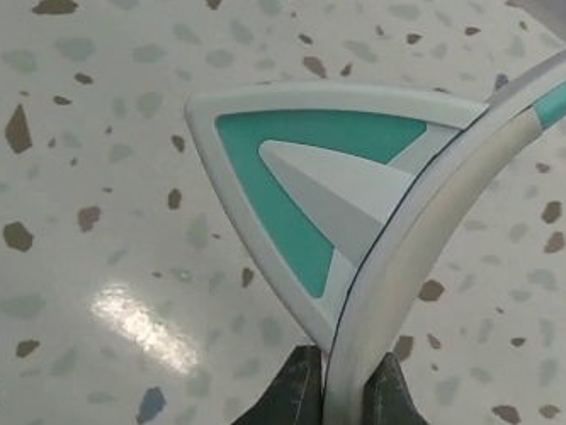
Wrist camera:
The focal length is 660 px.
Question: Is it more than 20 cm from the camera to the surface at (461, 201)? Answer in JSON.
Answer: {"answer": false}

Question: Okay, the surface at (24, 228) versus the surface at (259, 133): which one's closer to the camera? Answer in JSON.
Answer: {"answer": "surface at (259, 133)"}

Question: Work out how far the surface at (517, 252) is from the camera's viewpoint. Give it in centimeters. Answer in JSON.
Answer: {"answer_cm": 43.3}

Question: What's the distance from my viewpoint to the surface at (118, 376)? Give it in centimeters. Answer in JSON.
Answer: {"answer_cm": 37.9}

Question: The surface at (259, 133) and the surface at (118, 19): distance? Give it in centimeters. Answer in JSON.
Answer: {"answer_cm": 37.5}

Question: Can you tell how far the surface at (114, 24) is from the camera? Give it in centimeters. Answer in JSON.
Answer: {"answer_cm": 46.2}

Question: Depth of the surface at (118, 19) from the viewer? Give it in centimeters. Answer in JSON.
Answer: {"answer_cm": 46.4}

